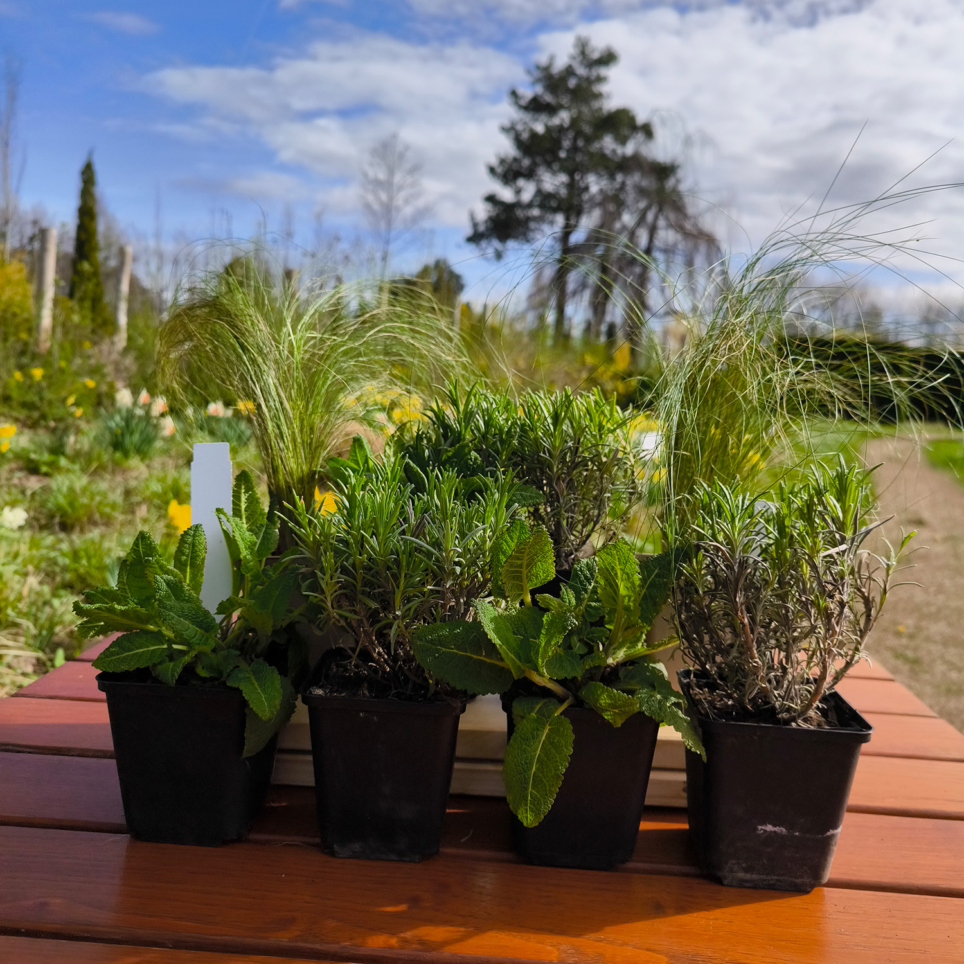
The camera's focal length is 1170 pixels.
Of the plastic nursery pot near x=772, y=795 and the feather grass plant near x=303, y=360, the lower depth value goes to the plastic nursery pot.
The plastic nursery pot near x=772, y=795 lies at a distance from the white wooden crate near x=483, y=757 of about 17 centimeters.
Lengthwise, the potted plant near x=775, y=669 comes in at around 21 centimeters.
